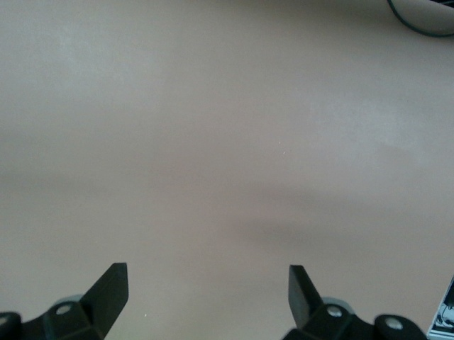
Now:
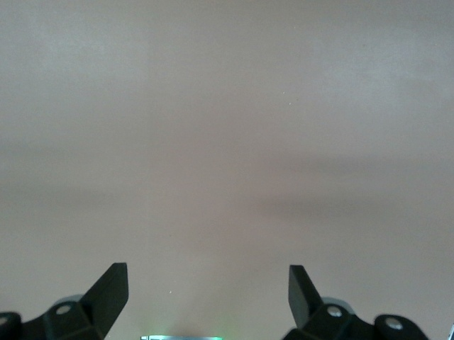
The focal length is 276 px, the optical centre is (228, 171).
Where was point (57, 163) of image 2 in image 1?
[58, 176]
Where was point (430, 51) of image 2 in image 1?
[407, 126]
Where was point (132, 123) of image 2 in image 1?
[137, 149]
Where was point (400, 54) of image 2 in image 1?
[382, 124]
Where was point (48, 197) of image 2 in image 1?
[43, 206]
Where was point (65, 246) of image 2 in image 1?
[49, 256]
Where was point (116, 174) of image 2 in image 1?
[114, 194]
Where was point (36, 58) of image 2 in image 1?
[59, 78]
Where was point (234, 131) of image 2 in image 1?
[230, 170]
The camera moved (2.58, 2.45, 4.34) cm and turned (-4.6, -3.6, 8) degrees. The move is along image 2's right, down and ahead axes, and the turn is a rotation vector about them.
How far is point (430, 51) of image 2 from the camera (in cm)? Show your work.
Match in image 1: (407, 126)
Lens distortion: small
With the camera's turn undone = (407, 126) rotated by (4.6, 3.6, -8) degrees = (426, 73)
Disparity in y = 73 - 51 = 22 px
Pixels from centre = 73 - 171 = -98 px
Depth = (focal length * move down - pixels from centre * move ahead) / disparity = (276 * 2.45 - (-98) * 4.34) / 22 = (676.2 - (-425.32)) / 22 = 1101.52 / 22 = 50.1 cm
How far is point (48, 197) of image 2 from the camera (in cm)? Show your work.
Match in image 1: (43, 206)
Lens distortion: small
With the camera's turn undone = (43, 206) rotated by (4.6, 3.6, -8) degrees = (74, 206)
Disparity in x = 74 - 48 = 26 px
Pixels from centre = 74 - 228 = -154 px
Depth = (focal length * move right - pixels from centre * move ahead) / disparity = (276 * 2.58 - (-154) * 4.34) / 26 = (712.08 - (-668.36)) / 26 = 1380.44 / 26 = 53.1 cm
